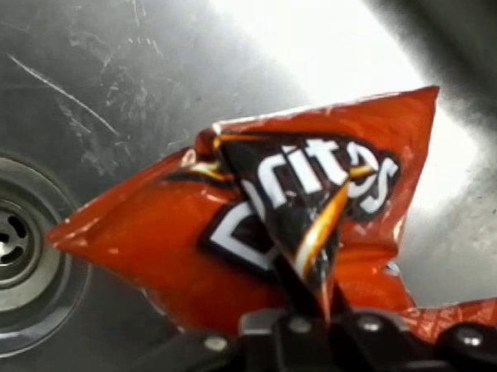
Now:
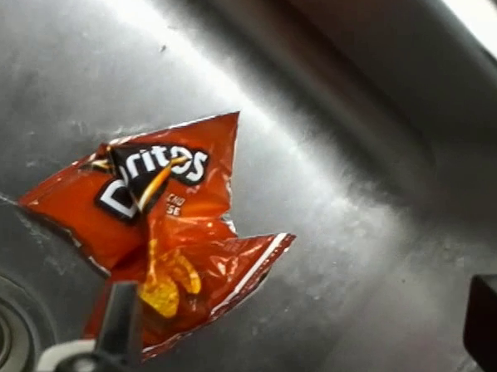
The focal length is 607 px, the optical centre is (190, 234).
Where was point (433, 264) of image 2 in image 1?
out of view
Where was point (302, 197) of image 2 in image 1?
hidden
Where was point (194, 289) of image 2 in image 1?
hidden
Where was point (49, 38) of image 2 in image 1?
out of view
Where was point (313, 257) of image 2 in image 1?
hidden
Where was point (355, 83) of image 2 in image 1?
out of view
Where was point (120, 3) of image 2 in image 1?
out of view
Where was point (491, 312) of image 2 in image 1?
on the gripper
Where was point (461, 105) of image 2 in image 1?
out of view
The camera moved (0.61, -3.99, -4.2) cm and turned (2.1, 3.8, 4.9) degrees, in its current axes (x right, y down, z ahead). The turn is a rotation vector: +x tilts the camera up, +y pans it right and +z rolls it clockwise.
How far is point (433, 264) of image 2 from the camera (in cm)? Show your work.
Match in image 1: out of view, so can't triangulate
Depth ≈ 34.8 cm
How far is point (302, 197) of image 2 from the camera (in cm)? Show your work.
Match in image 1: hidden, so can't triangulate
Depth ≈ 38.2 cm
